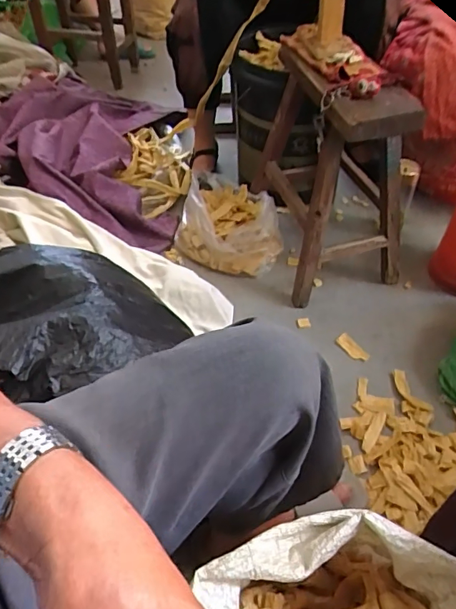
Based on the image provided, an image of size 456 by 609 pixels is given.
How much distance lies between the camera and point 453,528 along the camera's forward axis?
497 mm

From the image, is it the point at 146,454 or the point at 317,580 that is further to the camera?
the point at 317,580

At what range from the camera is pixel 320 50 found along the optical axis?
3.166 ft

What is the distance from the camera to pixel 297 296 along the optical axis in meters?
1.066

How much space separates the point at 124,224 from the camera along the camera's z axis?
1.208m

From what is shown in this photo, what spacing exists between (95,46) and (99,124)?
0.873 meters

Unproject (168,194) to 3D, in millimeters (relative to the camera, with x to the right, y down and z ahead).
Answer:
(-164, -306, 1324)

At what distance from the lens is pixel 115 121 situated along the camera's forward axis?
1518 mm

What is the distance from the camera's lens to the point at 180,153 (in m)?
1.480

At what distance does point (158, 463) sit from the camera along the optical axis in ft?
1.144

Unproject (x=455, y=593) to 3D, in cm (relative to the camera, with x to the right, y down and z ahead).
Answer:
(18.4, 23.3, 38.5)

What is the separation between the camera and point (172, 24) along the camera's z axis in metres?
1.254

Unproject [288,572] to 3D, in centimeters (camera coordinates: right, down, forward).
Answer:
(4.6, 20.3, 36.1)

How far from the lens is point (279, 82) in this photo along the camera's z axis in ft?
3.603

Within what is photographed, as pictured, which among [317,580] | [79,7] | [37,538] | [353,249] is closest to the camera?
[37,538]

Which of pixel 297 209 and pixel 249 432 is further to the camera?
pixel 297 209

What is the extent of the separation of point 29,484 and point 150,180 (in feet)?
3.978

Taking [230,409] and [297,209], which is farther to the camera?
[297,209]

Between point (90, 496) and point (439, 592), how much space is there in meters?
0.337

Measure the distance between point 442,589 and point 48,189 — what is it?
116.5cm

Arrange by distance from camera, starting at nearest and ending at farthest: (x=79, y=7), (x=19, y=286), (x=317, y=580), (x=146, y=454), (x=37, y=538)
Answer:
(x=37, y=538) < (x=146, y=454) < (x=317, y=580) < (x=19, y=286) < (x=79, y=7)

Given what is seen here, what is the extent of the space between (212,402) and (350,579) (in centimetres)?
28.0

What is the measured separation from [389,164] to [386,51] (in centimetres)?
45.1
